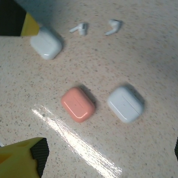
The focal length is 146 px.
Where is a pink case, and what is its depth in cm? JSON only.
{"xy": [77, 104], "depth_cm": 24.5}
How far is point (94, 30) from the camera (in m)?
0.270
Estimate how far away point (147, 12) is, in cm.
25.9
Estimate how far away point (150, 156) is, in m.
0.245
